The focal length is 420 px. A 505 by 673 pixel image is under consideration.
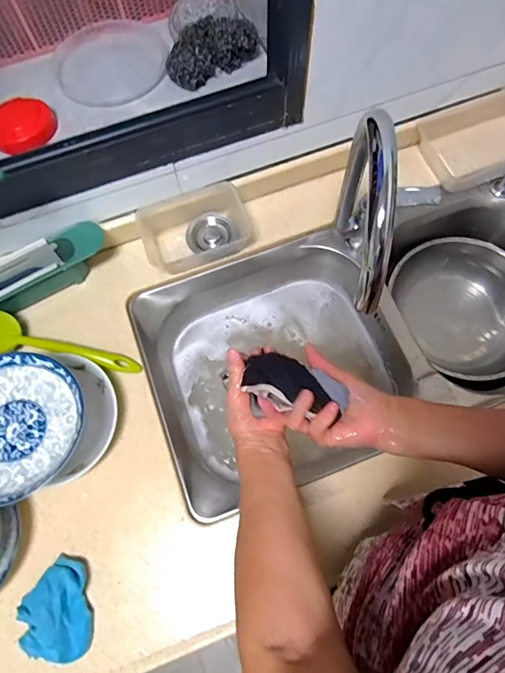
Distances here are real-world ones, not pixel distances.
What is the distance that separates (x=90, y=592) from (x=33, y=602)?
6.5 cm

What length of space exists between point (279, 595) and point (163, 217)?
22.17 inches

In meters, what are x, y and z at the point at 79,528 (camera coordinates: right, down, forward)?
(-0.233, 0.258, 0.567)

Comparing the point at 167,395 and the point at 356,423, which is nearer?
the point at 356,423

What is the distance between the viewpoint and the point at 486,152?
0.745m

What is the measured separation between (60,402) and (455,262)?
73.6cm

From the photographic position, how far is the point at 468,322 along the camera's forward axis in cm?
80.8

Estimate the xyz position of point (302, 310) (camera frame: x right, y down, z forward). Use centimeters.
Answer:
(9.4, -4.8, 79.2)

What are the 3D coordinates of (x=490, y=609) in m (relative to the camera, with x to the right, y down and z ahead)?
(0.123, 0.141, 0.217)

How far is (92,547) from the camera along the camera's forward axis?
55.7cm

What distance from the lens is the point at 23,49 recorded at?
667mm

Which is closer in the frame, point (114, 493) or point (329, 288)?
point (114, 493)

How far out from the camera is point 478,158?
738 millimetres

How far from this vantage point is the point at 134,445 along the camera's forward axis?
23.56 inches

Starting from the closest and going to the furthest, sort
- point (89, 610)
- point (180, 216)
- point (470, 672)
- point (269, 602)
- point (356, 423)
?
point (470, 672)
point (269, 602)
point (356, 423)
point (89, 610)
point (180, 216)

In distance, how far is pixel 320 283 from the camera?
79.4 centimetres

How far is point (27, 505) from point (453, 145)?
87.9cm

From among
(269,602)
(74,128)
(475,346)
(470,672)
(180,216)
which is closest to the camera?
(470,672)

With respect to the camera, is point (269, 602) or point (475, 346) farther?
point (475, 346)

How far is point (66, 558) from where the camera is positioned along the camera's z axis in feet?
1.793

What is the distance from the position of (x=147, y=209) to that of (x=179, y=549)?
0.499 meters

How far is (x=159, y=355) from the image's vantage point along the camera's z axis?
688mm

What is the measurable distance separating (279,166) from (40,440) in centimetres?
54.6
